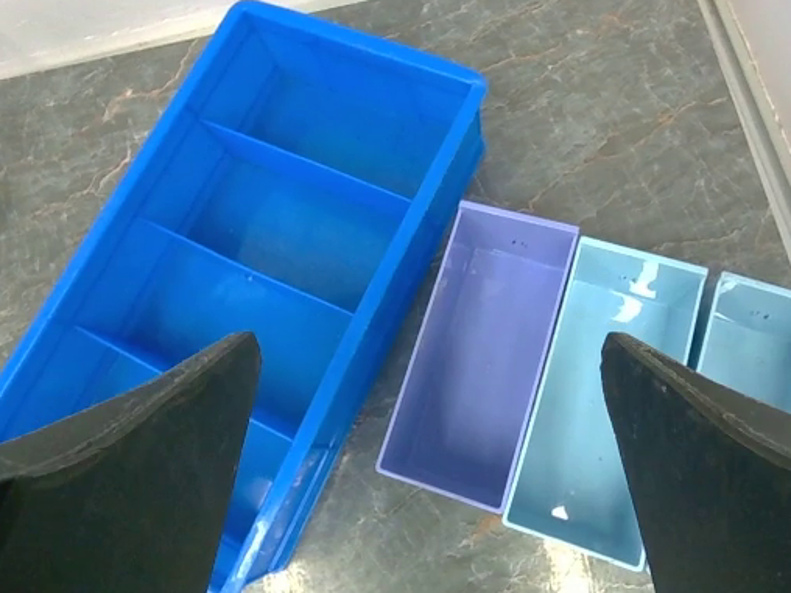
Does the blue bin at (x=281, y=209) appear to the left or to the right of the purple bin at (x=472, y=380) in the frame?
left
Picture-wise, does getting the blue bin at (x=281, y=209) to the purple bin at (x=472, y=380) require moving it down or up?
down
